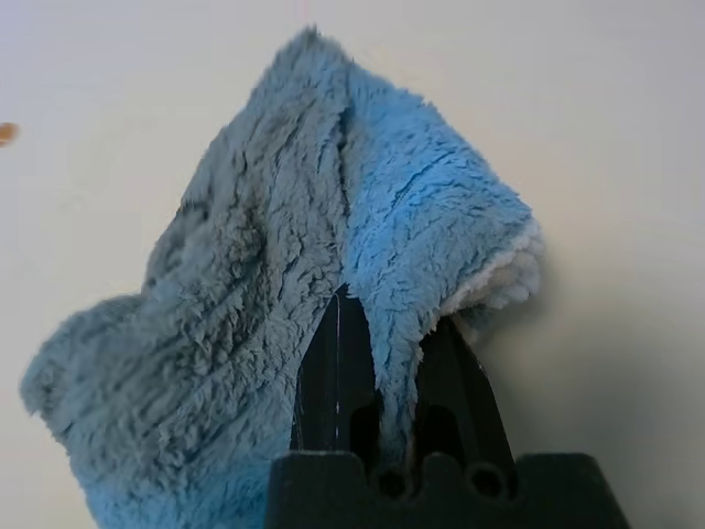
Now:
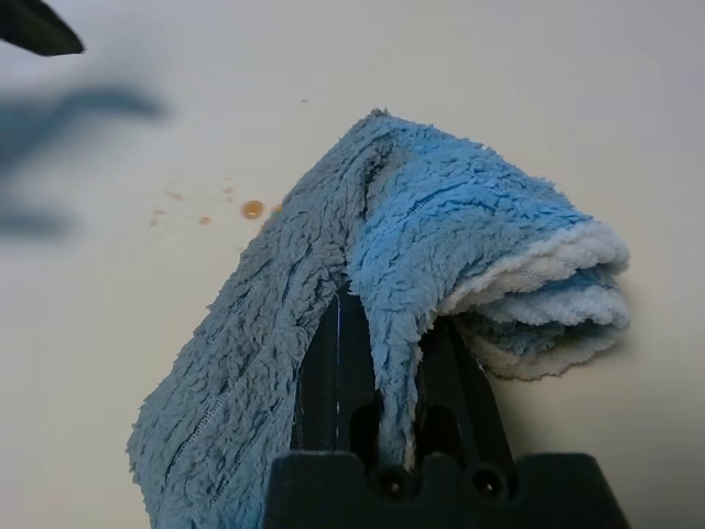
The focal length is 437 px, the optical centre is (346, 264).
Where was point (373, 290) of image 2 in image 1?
moved
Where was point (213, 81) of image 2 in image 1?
out of view
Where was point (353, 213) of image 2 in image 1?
moved
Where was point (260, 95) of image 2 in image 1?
out of view
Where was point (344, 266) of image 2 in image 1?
moved
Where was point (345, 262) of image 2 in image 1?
moved
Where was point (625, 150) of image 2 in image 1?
[173, 33]
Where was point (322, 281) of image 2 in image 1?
moved
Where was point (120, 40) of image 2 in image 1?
out of view
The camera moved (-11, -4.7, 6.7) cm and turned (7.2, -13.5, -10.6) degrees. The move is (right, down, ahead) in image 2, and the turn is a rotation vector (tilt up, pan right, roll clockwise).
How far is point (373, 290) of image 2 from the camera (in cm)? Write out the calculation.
In image 1: it moved, so can't triangulate
Depth: about 9.8 cm
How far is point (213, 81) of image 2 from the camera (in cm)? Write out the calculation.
In image 1: out of view, so can't triangulate
Depth: about 24.3 cm
